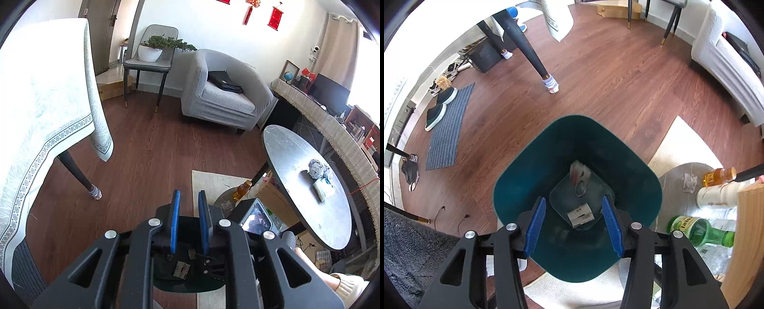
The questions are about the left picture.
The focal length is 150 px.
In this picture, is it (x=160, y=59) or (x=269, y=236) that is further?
(x=160, y=59)

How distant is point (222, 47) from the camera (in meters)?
1.212

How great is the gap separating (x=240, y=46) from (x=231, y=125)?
3.142 ft

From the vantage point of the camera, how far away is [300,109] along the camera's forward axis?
1067 mm

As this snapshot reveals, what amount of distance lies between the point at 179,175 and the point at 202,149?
319 mm

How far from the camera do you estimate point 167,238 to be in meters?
0.070

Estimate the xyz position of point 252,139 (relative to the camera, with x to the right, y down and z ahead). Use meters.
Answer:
(0.676, -0.193, 1.422)

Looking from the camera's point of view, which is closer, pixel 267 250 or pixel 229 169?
pixel 267 250

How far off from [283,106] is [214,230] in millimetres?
1836

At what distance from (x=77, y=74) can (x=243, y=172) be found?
1075 mm

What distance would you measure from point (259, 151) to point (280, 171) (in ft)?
3.720

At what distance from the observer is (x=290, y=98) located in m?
1.196

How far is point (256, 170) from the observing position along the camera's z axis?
1.079 metres

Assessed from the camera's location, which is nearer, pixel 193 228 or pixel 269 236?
pixel 269 236

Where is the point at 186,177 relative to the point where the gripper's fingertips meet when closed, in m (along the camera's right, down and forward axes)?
(-0.015, 0.085, 0.722)

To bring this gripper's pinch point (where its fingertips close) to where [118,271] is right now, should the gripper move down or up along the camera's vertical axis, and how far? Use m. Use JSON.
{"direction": "down", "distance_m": 0.023}

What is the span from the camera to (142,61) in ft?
3.393

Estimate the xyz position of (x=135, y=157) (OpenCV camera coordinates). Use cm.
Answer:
(-32.7, -0.3, 85.6)

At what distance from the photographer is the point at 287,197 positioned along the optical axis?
224mm

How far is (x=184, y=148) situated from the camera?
1.027 metres

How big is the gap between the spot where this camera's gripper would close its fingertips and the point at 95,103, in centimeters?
34.0

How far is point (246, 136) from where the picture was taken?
4.667 ft

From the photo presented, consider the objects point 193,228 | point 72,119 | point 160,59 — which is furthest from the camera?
point 160,59

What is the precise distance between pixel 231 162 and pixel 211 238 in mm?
1040

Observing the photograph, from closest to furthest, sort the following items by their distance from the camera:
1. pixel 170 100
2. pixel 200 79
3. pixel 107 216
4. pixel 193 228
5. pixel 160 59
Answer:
pixel 193 228, pixel 107 216, pixel 200 79, pixel 160 59, pixel 170 100

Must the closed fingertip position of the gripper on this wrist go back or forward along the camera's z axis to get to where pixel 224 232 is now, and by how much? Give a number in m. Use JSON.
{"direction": "back", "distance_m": 0.059}

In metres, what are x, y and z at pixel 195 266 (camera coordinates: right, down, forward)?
(0.031, 0.466, 0.498)
